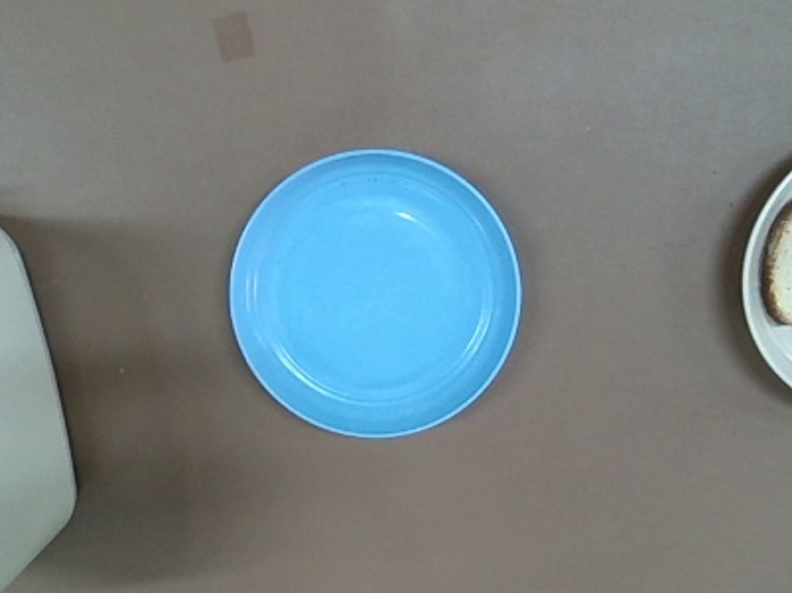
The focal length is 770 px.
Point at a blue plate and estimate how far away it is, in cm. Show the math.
Pixel: (375, 288)
Opposite edges: (231, 293), (521, 293)
Apparent size = 521 - 231 = 290 px
Physical size: about 19.9 cm
Depth = focal length * physical size / apparent size = 770 * 19.9 / 290 = 52.8 cm
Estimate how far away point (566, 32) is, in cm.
50.9
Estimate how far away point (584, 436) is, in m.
0.555
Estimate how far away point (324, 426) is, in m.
0.546
